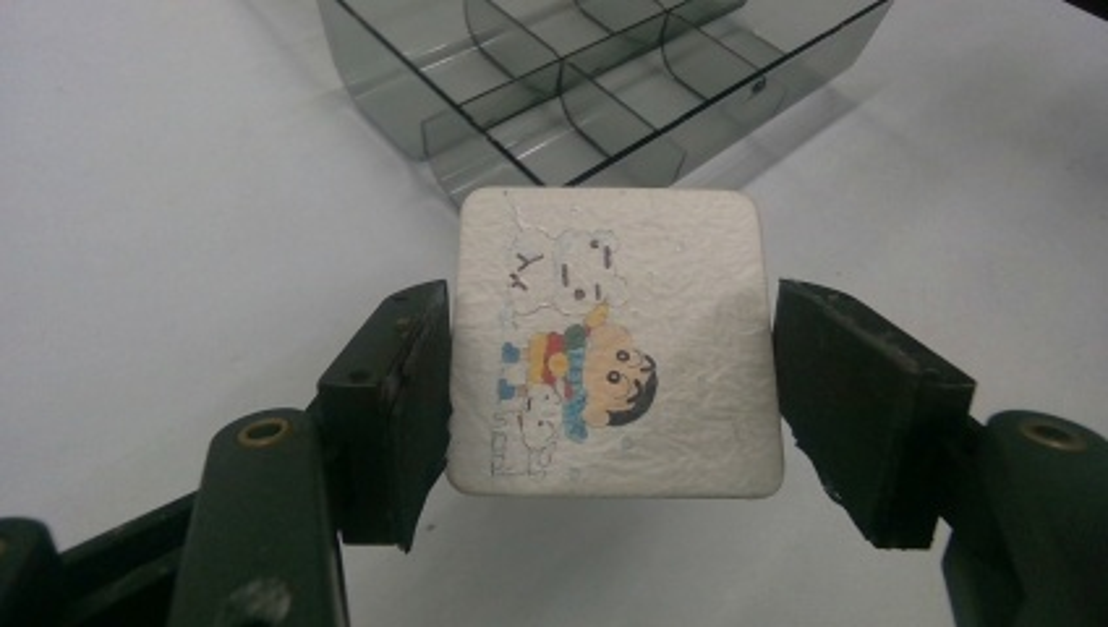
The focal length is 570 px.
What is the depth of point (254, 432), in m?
0.068
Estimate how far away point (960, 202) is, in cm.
22.6
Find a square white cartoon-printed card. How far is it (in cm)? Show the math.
Location: (612, 385)
Edge pixels: (453, 342), (769, 342)
Size in pixels = 769 - 453 = 316 px
Actual size ≈ 5.0 cm
Depth = focal length * actual size / size in pixels = 570 * 5.0 / 316 = 9.0 cm
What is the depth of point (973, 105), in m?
0.263
